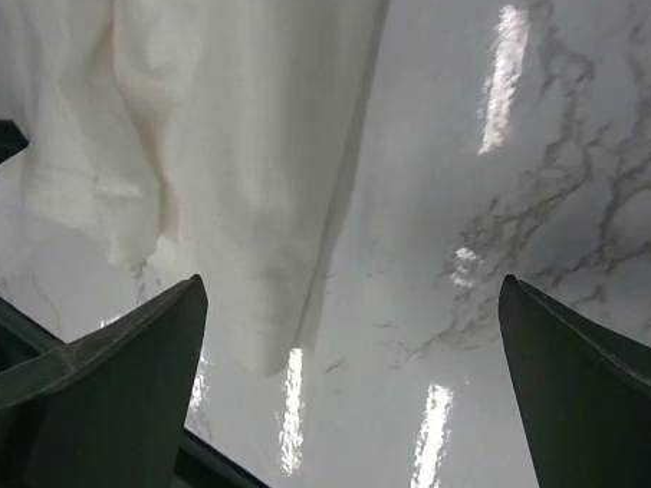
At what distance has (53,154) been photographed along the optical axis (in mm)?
243

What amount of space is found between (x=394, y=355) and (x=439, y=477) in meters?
0.05

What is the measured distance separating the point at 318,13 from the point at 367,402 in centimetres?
13.2

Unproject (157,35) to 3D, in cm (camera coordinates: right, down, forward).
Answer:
(-5.9, -7.3, 19.6)

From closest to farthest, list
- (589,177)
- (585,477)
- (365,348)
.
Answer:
(585,477) < (589,177) < (365,348)

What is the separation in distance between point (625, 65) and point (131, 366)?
0.12 metres

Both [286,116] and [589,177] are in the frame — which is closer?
[589,177]

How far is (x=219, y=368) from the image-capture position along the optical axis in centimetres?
25.2

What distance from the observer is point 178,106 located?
199mm

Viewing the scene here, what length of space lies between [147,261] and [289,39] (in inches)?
5.46

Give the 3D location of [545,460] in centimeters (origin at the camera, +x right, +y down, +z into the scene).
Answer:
(4.6, 4.5, 11.6)

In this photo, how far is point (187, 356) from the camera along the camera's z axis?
13.7cm

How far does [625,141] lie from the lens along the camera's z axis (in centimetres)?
12.6

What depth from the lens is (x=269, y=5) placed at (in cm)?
15.8

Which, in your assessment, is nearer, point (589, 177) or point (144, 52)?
point (589, 177)

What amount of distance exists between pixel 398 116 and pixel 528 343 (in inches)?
2.89

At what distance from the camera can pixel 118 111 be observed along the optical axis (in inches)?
8.72

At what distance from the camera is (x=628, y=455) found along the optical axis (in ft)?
0.26

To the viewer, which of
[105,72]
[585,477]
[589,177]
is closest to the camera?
[585,477]

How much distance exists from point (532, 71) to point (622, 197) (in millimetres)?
38

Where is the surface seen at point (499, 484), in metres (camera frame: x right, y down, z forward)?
(0.055, 0.076, 0.178)

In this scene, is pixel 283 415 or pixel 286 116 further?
pixel 283 415

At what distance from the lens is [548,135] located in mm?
137
